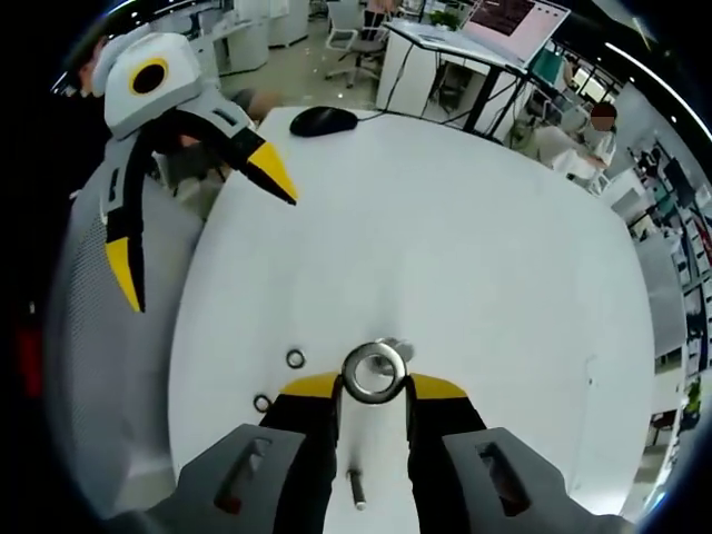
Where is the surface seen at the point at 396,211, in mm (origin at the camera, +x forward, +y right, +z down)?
(276, 39, -72)

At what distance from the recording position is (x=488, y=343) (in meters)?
0.226

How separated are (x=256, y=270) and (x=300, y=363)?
10.4 centimetres

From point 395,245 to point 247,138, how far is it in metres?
0.183

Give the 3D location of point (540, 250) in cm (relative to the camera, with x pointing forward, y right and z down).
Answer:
(28.9, 27.0, -3.2)

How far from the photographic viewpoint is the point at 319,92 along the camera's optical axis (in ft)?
5.541

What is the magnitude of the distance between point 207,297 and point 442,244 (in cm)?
27.0

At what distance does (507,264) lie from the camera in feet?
0.883

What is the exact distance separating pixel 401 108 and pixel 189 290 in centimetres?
177.8

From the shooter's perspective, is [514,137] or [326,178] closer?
[326,178]

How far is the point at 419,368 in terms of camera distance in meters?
0.209

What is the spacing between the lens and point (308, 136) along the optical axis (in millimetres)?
314

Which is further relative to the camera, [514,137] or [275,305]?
[514,137]

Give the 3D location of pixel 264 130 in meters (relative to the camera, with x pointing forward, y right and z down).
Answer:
(0.318, -0.167, -0.235)

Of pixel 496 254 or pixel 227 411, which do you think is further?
pixel 496 254

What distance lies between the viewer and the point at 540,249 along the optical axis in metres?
0.290

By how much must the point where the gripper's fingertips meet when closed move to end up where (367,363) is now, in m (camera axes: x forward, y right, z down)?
(0.081, -0.001, 0.022)

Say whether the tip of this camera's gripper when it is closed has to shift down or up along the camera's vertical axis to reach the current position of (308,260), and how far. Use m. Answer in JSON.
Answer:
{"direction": "up", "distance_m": 0.073}

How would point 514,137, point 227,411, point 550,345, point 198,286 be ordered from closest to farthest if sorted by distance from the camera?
point 227,411 < point 198,286 < point 550,345 < point 514,137

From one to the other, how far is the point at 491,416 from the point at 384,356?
0.593 feet

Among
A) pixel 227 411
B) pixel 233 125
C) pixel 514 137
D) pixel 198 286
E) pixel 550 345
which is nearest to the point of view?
pixel 233 125

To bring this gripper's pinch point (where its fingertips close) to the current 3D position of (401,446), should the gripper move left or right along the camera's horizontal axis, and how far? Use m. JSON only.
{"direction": "right", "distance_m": 0.030}

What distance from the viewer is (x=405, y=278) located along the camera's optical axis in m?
0.244

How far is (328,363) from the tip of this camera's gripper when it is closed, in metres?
0.088

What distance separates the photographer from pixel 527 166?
378mm

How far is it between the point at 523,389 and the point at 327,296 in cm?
25.3

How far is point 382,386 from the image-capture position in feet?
0.653
